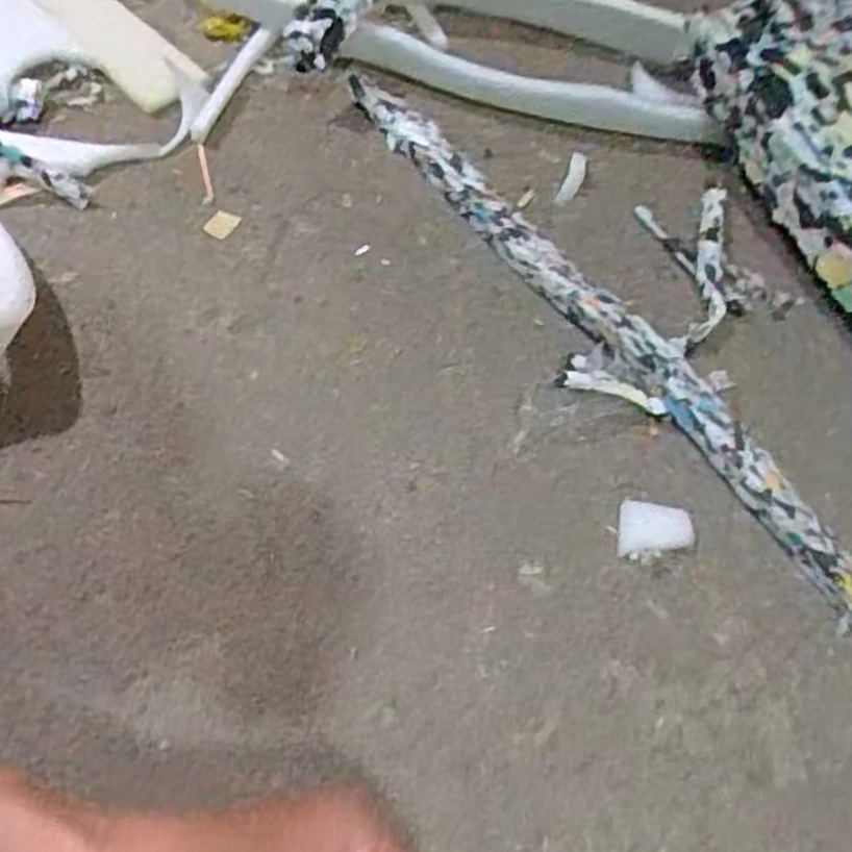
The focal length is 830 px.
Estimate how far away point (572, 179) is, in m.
0.596
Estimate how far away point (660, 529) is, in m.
0.452
